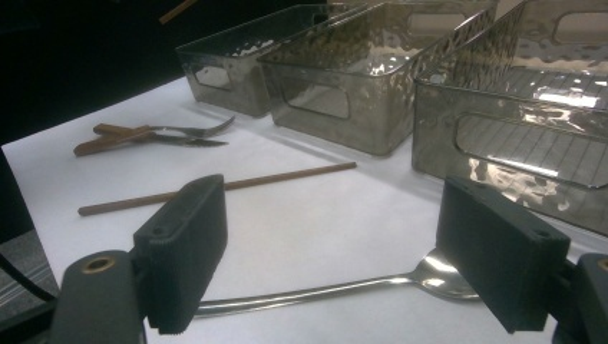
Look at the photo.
**Need depth of the long silver metal spoon at pixel 316,293 from the camera. Tell me briefly.**
18.2 centimetres.

**What's the depth of the spot at pixel 158,274 in this frame? Tell me briefly.**
6.4 centimetres.

**Compute the depth of the spot at pixel 544,25 in camera coordinates. Answer in a sentence.**
The camera is 34.7 centimetres from the spot at pixel 544,25.

**What's the difference between how far the spot at pixel 197,80 is and how far the spot at pixel 208,313 is from the camera? Tell me briefly.**
Roughly 24.6 centimetres farther from the camera.

**What distance separates the spot at pixel 22,232 from the camera? Tell me briefly.**
114.4 centimetres.

